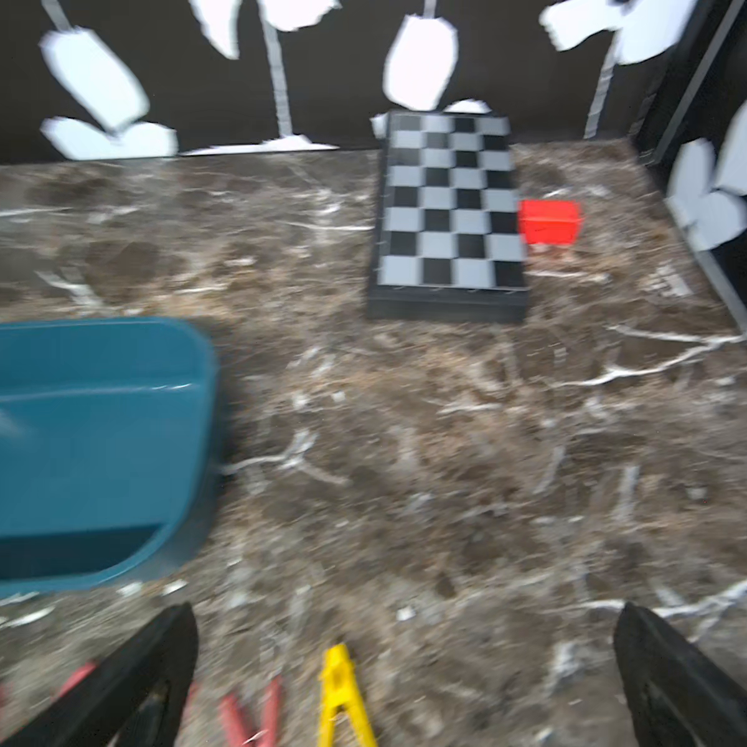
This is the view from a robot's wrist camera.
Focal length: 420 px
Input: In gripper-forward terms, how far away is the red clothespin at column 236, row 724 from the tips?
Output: 6.5cm.
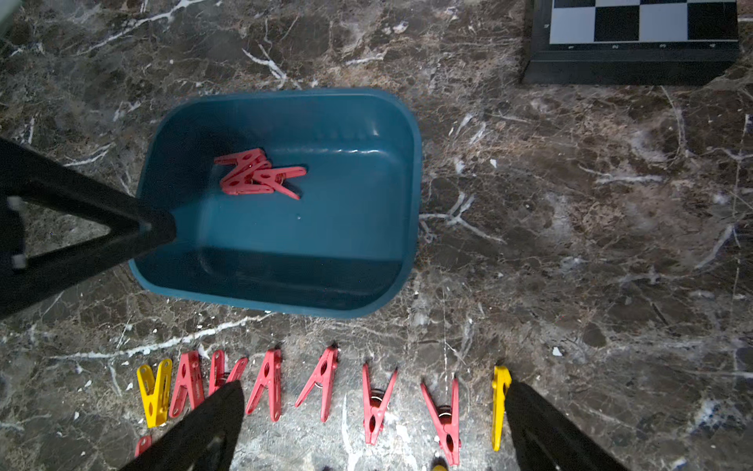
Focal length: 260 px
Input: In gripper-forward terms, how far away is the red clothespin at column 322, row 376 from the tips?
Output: 9.3cm.
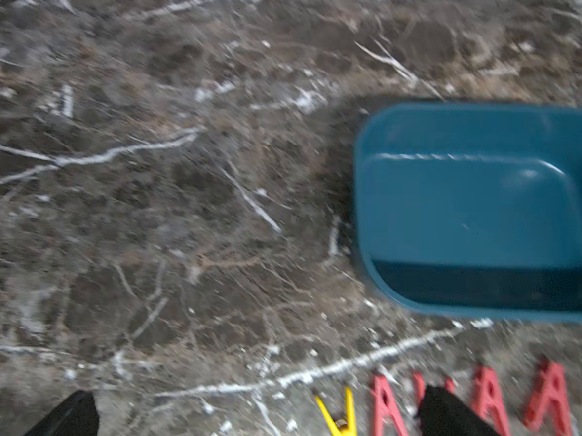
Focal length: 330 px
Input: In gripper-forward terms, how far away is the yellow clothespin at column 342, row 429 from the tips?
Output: 10.6cm.
